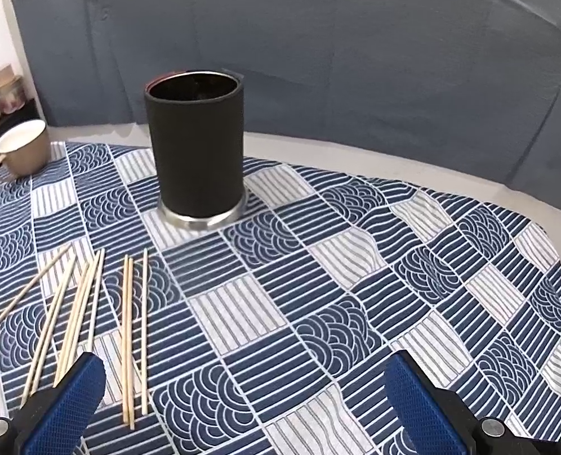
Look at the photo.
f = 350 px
Input: in the picture how much farther away the surface at (357, 212) is than the surface at (94, 269)
(in m) A rough figure will do. Reply in plain English.
Output: Roughly 0.10 meters.
Input: Order the surface at (184, 266) and the surface at (344, 104) by distance to the camera: which is closest? Reply in plain English.
Output: It's the surface at (184, 266).
Input: Camera-to-surface at (328, 174) range? (in m) A rough figure will do. Reply in plain English.
Output: Somewhere near 0.50 meters.
Input: What depth does the camera see the surface at (214, 84) at? (in m) A rough figure will do. Reply in plain English.
Output: The depth is 0.38 meters.
Input: What's the range from the camera to the surface at (448, 12)? (in m) A rough figure will do. Reply in plain English.
Output: The surface at (448, 12) sits about 0.36 meters away.
